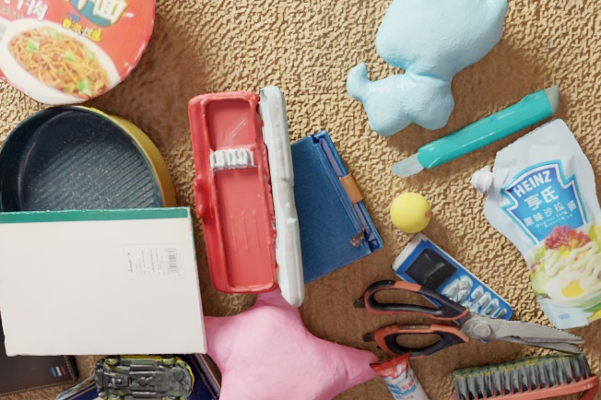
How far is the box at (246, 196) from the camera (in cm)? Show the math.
Endpoints: (234, 92), (254, 294)
Real size ≈ 19.3 cm
Size in pixels = √((254 - 234)² + (294 - 92)²) = 203 px
Focal length ≈ 850 px
Distance = focal length · real size / size in pixels = 850 · 19.3 / 203 = 80.8 cm
